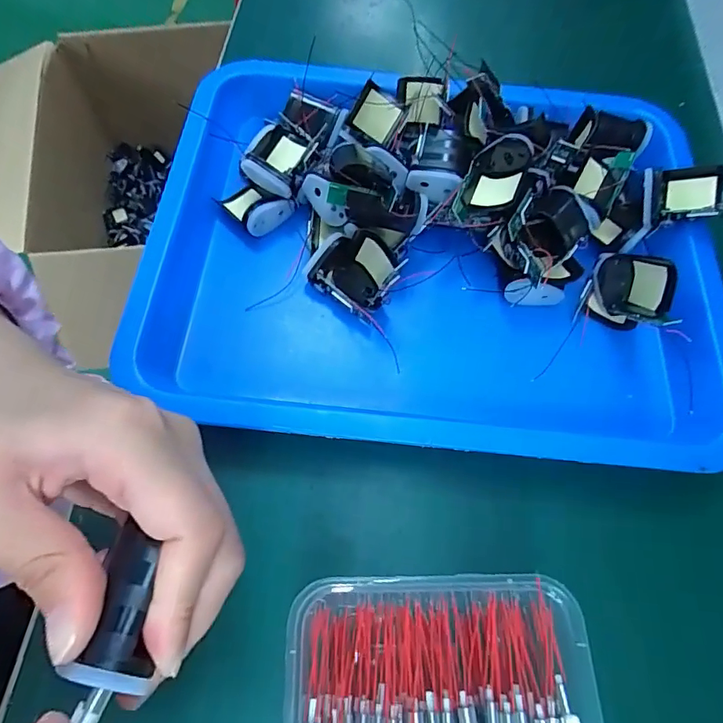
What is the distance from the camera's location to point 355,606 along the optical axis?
199 mm

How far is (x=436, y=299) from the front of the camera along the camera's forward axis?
0.304 m

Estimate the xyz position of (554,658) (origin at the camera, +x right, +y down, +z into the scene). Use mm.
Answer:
(73, 112, 186)

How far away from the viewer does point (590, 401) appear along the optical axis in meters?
0.282

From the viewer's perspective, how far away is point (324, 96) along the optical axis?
335 mm

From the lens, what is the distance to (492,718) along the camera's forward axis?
0.179 meters

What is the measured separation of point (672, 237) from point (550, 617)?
243 mm

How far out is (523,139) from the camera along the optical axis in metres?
0.279

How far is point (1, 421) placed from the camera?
14.0 centimetres

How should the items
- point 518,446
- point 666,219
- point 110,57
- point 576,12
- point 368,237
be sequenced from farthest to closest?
point 110,57
point 576,12
point 666,219
point 368,237
point 518,446

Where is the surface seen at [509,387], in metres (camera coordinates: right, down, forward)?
(0.085, 0.015, 0.281)

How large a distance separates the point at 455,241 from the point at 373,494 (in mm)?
163

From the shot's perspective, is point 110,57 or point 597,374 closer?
point 597,374

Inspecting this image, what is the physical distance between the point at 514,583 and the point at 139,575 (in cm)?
13.7

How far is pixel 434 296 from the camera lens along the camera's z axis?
304 mm

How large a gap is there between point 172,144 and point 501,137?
3.272 ft

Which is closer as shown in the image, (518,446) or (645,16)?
(518,446)

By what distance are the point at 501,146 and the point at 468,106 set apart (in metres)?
0.044

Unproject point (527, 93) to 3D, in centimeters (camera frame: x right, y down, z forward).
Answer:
(11.7, -18.8, 34.1)

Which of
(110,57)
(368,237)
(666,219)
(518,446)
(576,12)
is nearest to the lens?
(518,446)

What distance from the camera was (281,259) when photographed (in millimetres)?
305

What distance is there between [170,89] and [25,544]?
3.517 ft

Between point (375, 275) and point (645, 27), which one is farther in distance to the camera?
point (645, 27)
